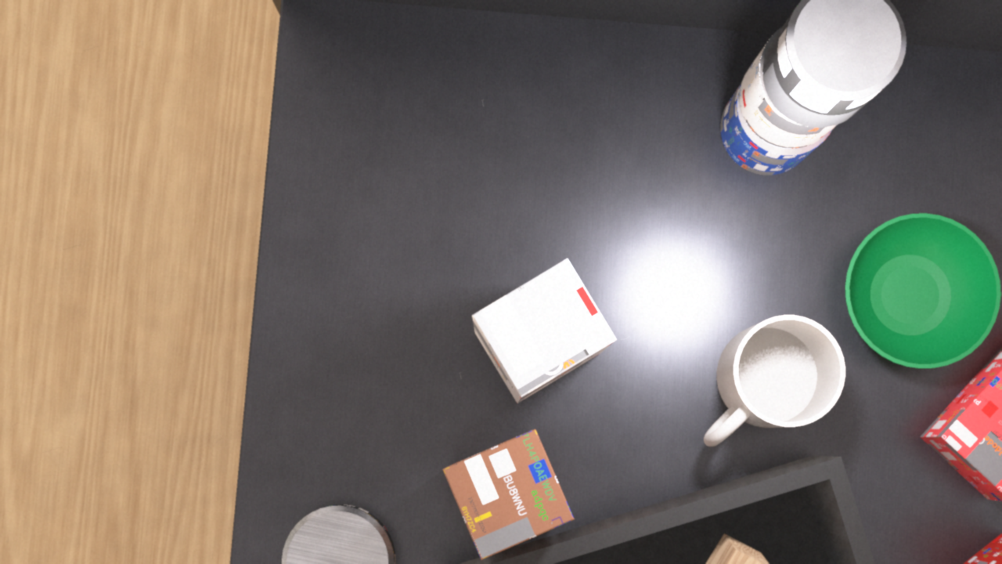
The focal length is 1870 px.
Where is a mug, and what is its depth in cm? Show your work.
Pixel: (777, 376)
Edges: (755, 324), (780, 426)
Apparent span = sqrt((780 - 755)^2 + (426 - 324)^2) = 105 px
Physical span: about 8.1 cm
Depth = focal length * physical span / apparent span = 1870 * 8.1 / 105 = 144.3 cm
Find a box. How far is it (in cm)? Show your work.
Pixel: (508, 493)
Edges: (462, 513), (554, 474)
Apparent span = sqrt((554 - 462)^2 + (513 - 474)^2) = 100 px
Physical span: about 6.7 cm
Depth = focal length * physical span / apparent span = 1870 * 6.7 / 100 = 125.3 cm
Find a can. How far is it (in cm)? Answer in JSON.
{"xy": [833, 59], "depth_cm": 114.3}
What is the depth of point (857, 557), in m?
1.326
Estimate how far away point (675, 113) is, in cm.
147.4
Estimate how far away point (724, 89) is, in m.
1.476
